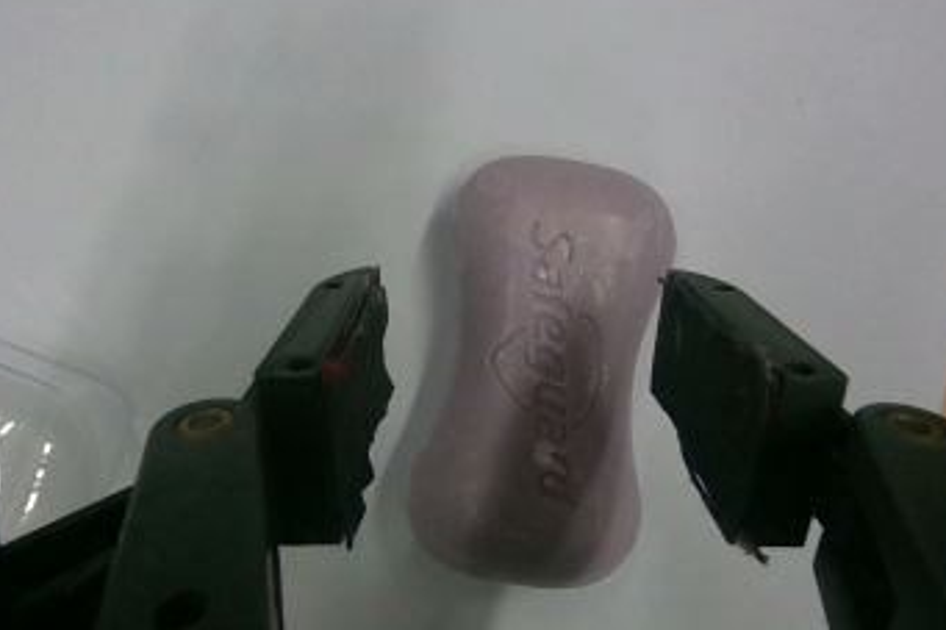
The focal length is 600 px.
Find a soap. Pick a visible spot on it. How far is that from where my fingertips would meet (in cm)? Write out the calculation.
Where the fingertips would meet: pixel (520, 308), depth ≈ 11.2 cm
Soap: pixel (545, 381), depth ≈ 12.3 cm
Forward = object depth − fingertip depth = 12.3 − 11.2 = 1.1 cm
Right of the fingertips ≈ 0.6 cm
Down from the fingertips ≈ 1.5 cm
Distance = √(forward² + right² + down²) = √(1.1² + 0.6² + 1.5²) = 2.0 cm
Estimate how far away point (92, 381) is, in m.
0.151
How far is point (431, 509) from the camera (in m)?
0.126
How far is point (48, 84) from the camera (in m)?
0.158
